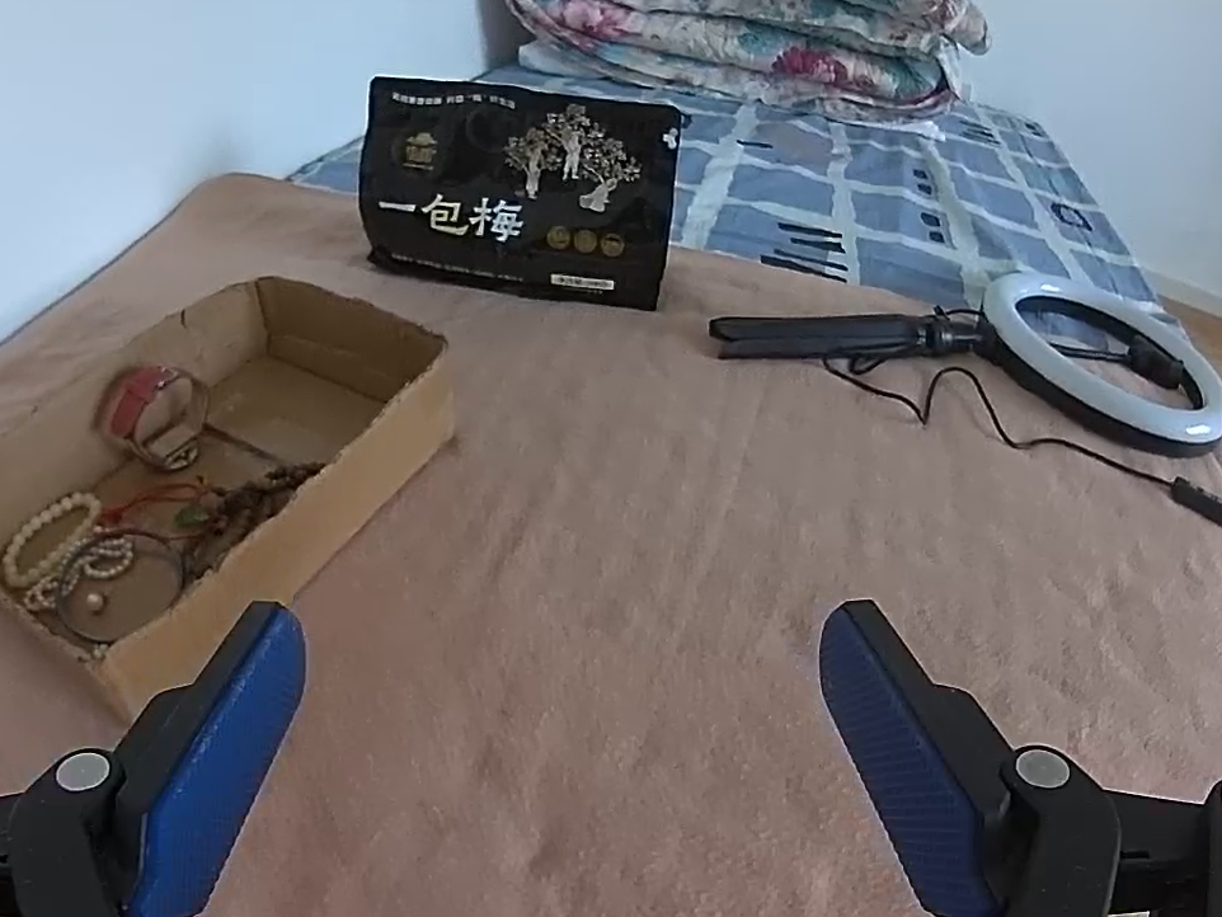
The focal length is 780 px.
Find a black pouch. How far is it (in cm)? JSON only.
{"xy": [497, 188], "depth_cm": 55.1}
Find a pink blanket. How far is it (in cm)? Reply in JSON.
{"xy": [560, 911], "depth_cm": 23.9}
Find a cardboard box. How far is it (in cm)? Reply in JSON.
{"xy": [327, 377], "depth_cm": 47.9}
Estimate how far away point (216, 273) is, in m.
0.594
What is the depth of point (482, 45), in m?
1.182
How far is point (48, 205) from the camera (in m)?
0.530
